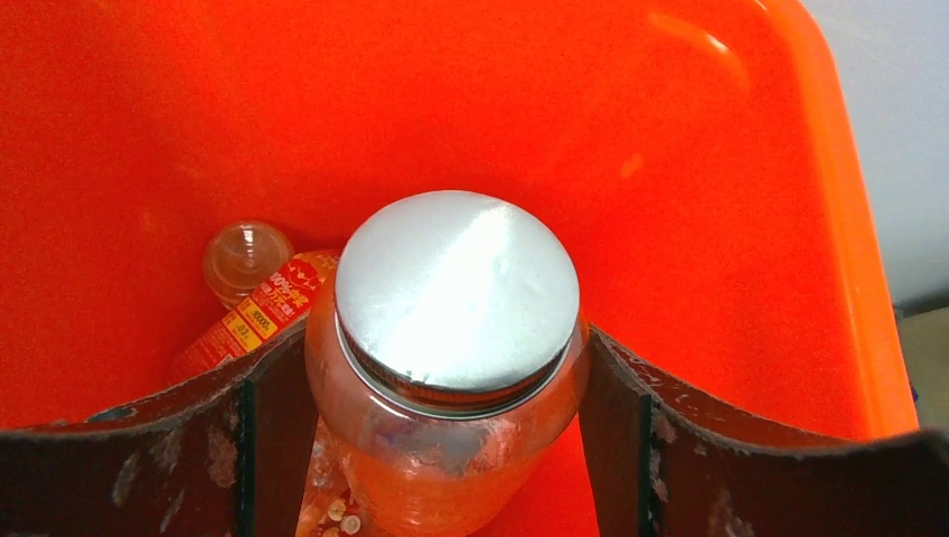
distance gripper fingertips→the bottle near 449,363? ~5.8 centimeters.
